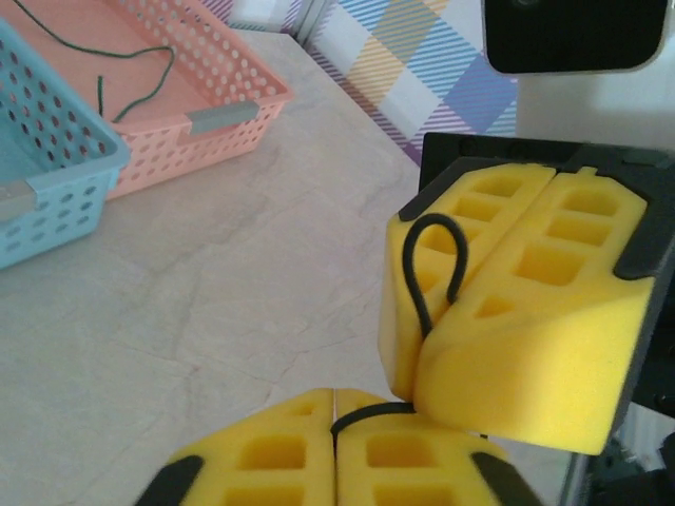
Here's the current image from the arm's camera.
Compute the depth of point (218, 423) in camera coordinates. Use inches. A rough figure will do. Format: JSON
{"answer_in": 11}
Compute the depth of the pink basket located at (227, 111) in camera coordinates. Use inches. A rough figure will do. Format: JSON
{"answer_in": 13}
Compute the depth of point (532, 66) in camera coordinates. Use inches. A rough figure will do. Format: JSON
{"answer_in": 4}
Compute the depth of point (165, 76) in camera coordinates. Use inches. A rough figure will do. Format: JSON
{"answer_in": 17}
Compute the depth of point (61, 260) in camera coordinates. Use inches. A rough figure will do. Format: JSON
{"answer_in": 11}
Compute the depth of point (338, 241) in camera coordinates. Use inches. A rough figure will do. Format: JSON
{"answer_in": 17}
